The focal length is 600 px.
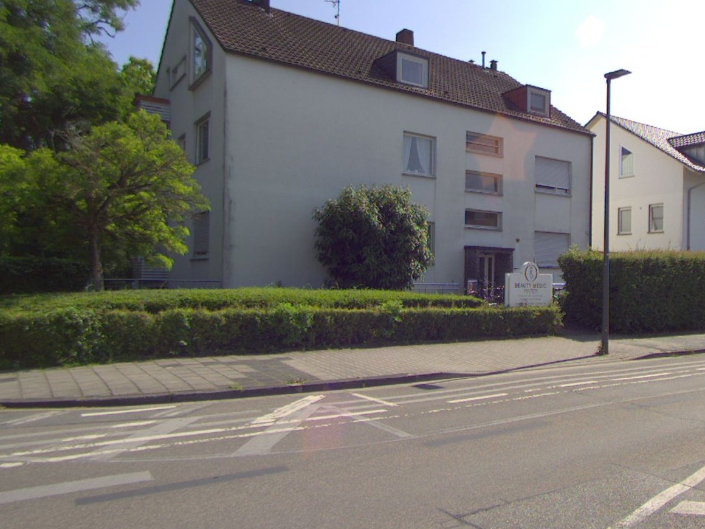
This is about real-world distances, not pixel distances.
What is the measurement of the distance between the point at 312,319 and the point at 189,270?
9.10m

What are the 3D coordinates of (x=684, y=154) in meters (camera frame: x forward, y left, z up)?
(29.55, -17.52, 5.61)

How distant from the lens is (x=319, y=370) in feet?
32.6

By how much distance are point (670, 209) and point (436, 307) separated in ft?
67.6

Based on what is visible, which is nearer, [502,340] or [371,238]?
[502,340]

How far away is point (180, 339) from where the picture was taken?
36.8ft

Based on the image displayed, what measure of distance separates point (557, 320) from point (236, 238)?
932cm

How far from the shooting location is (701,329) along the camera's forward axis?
17.4 metres

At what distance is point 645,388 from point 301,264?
1198 centimetres

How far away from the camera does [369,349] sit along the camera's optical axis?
1218 cm

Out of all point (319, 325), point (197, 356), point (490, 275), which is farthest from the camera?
point (490, 275)

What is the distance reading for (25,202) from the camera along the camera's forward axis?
13.0 m

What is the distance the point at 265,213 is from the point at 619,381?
38.5ft

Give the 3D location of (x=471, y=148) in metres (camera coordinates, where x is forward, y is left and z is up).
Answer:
(24.43, -4.97, 4.63)

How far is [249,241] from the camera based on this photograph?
17.9 m

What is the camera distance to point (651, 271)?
1654cm

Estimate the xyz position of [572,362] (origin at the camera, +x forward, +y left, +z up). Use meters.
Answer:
(11.72, -4.49, -1.93)

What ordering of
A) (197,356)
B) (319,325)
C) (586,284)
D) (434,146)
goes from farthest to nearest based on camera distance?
(434,146) → (586,284) → (319,325) → (197,356)

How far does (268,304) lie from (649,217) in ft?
80.3

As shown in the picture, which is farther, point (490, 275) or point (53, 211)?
point (490, 275)

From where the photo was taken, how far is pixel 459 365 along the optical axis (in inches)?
435

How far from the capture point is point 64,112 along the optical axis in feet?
88.8

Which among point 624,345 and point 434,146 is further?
point 434,146
